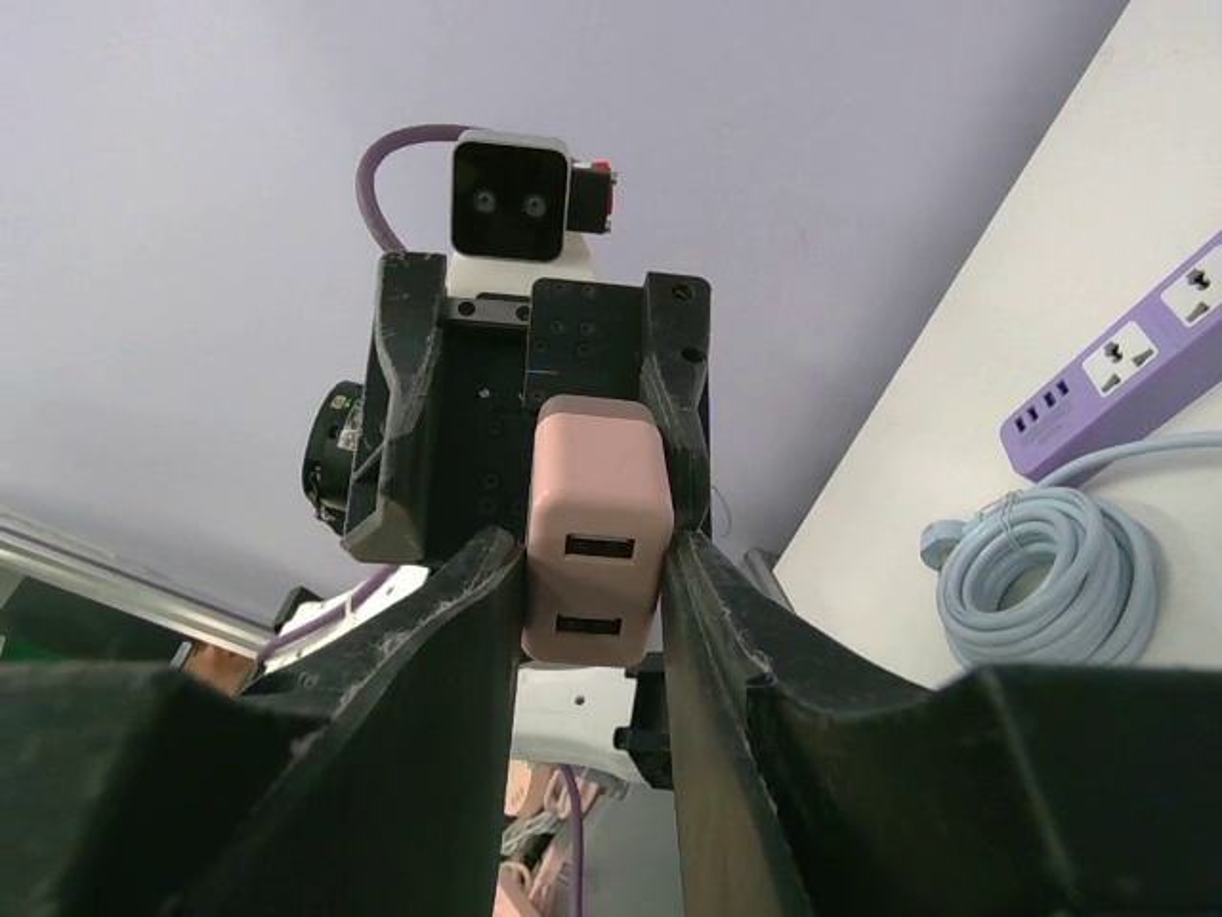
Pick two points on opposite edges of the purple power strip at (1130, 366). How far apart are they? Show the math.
Physical size ~ 5.5 cm
Edge pixels: (1103, 335), (1173, 415)
Apparent size = sqrt((1173 - 1103)**2 + (415 - 335)**2) = 106 px
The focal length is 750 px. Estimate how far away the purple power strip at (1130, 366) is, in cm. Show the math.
Depth = focal length * physical size / apparent size = 750 * 5.5 / 106 = 38.9 cm
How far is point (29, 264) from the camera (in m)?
0.64
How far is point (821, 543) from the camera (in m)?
0.66
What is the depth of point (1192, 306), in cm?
36.0
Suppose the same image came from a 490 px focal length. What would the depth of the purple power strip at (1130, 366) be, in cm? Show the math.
Depth = focal length * physical size / apparent size = 490 * 5.5 / 106 = 25.4 cm
